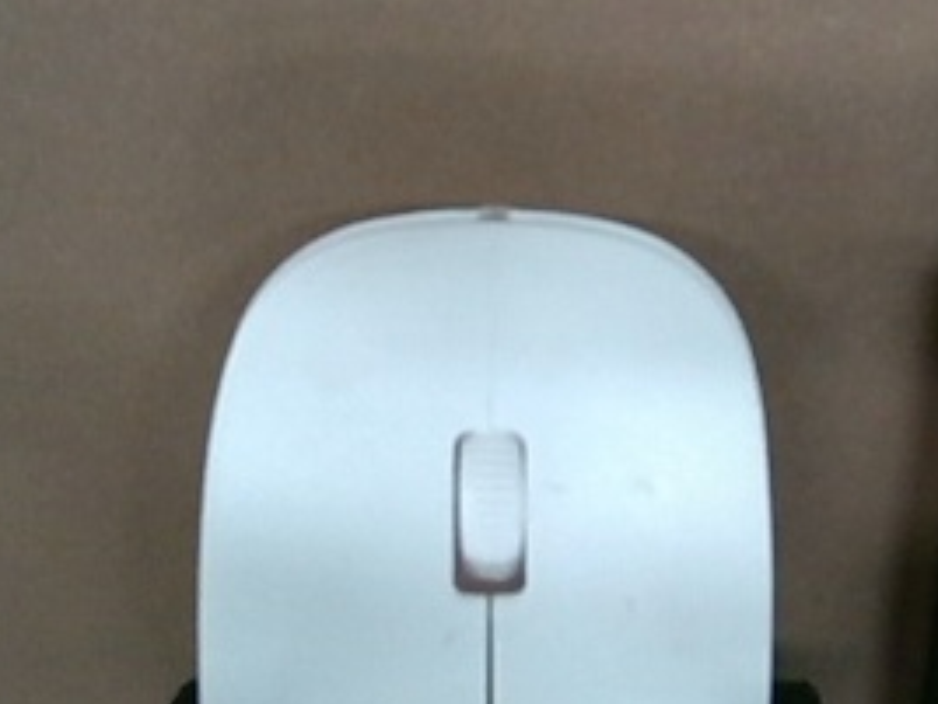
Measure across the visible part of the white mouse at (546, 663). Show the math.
Actual span ≈ 5.7 cm
Edges: (201, 663), (768, 663)
Span in pixels = 768 - 201 = 567 px
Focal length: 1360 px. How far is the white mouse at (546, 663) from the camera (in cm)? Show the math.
Depth = focal length * actual span / span in pixels = 1360 * 5.7 / 567 = 13.7 cm
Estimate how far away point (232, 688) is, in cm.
13.4
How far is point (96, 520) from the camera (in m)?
0.148
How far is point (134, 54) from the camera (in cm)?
13.7
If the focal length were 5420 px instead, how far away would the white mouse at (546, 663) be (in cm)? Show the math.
Depth = focal length * actual span / span in pixels = 5420 * 5.7 / 567 = 54.5 cm
